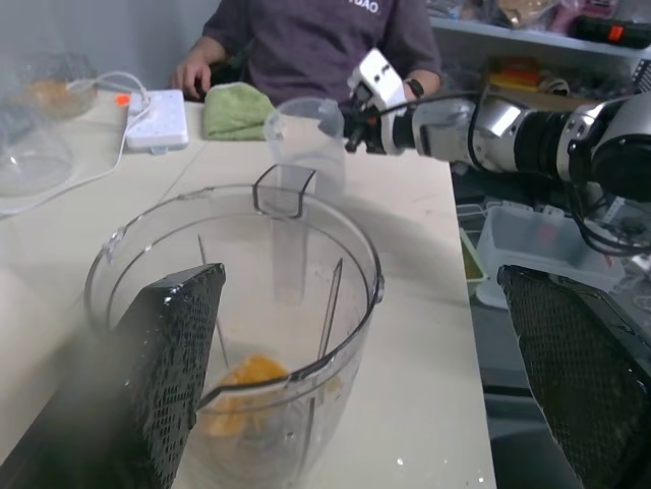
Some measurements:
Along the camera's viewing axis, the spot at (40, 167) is 54 centimeters out.
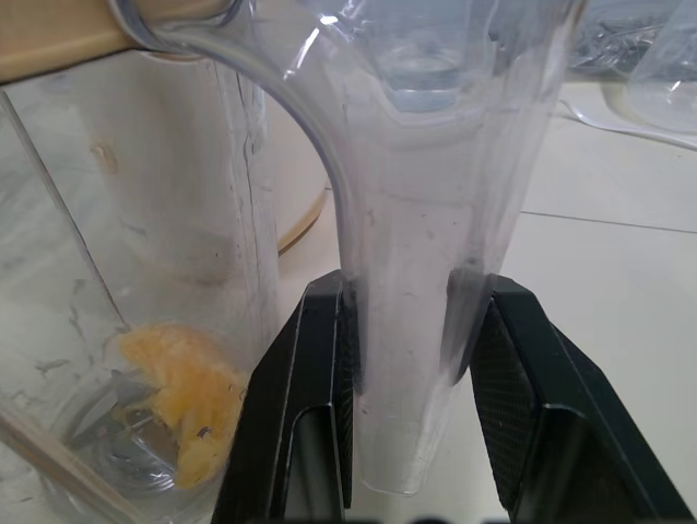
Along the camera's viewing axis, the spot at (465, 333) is 8 centimeters out.
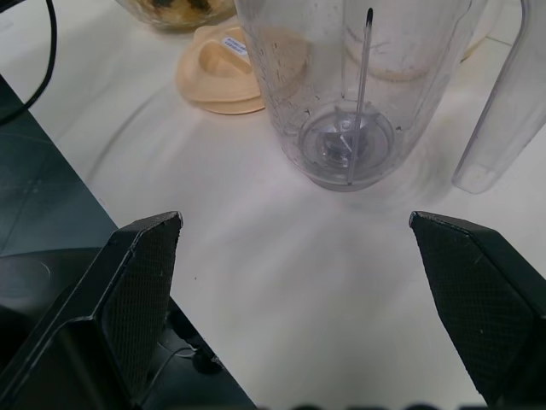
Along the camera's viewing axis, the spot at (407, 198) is 23 centimeters out.
